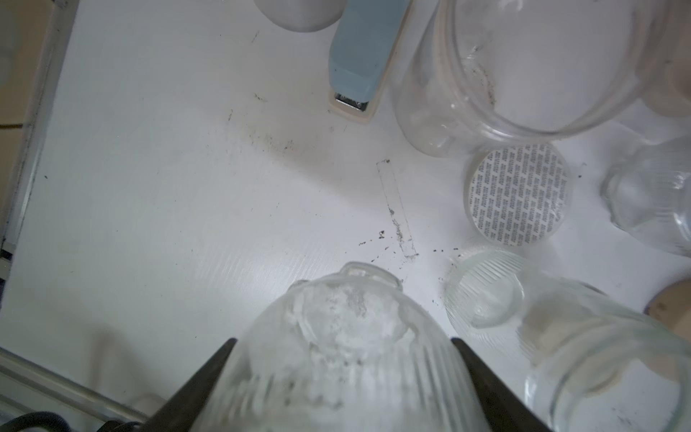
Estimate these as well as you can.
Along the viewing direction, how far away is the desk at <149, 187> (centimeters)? 22.0 cm from the camera.
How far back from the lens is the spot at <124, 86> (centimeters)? The depth is 21.0 cm.
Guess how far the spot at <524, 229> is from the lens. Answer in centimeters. 20.6 cm or so.
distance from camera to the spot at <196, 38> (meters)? The camera is 0.203 m from the spot at <196, 38>.
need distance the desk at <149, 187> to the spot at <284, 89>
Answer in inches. That's roughly 5.9 in.
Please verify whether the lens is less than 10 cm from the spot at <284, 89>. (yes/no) no
